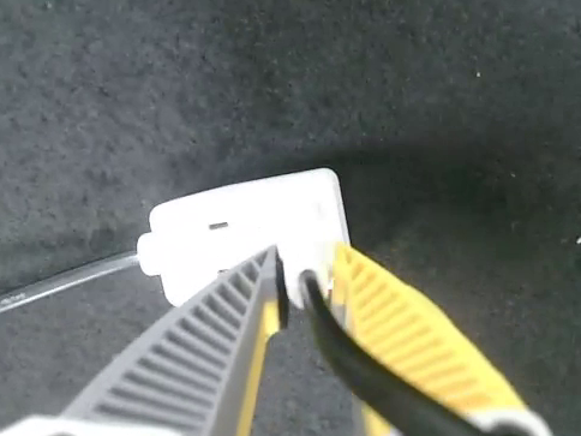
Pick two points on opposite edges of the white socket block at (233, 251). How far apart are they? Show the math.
Actual size ≈ 5.4 cm
Edge pixels: (142, 269), (347, 230)
Size in the image = √((347 − 142)² + (269 − 230)²) = 209 px
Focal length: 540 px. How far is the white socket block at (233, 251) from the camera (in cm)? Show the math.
Depth = focal length × actual size ÷ size in the image = 540 × 5.4 ÷ 209 = 14.0 cm
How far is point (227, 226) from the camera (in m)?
0.138
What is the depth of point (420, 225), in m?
0.154
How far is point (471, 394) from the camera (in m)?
0.084
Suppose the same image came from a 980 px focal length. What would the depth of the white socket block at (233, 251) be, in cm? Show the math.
Depth = focal length × actual size ÷ size in the image = 980 × 5.4 ÷ 209 = 25.3 cm
